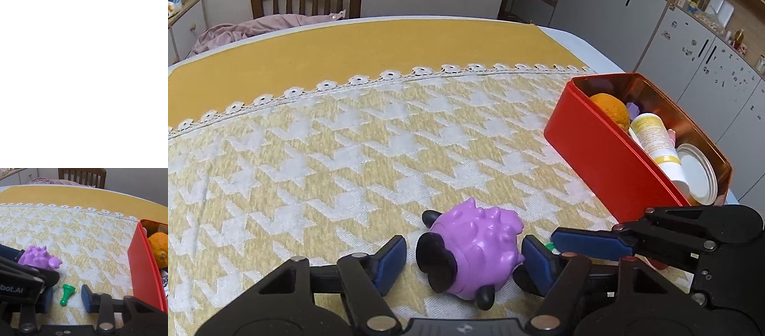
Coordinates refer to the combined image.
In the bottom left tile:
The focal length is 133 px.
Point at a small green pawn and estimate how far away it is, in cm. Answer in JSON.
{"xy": [67, 293], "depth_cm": 16.1}
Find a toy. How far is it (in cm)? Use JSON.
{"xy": [38, 257], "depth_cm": 15.4}
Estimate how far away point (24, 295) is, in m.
0.085
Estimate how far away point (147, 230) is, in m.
0.187
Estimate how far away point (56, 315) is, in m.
0.148
